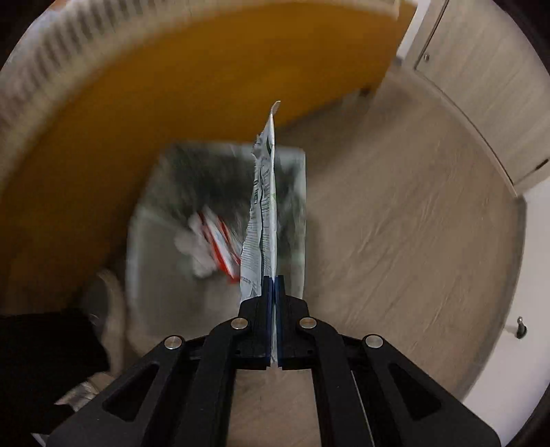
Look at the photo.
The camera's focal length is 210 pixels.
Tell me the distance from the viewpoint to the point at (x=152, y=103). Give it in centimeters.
Maybe 19.7 cm.

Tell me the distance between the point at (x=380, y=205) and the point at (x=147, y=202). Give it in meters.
The distance is about 0.491 m.

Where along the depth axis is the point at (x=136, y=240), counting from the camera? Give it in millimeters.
234 mm, roughly.

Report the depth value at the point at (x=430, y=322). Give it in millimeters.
The camera is 387 mm from the point at (x=430, y=322).

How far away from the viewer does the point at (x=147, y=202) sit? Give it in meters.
It's about 0.252 m away.

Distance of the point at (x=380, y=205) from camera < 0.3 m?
No.

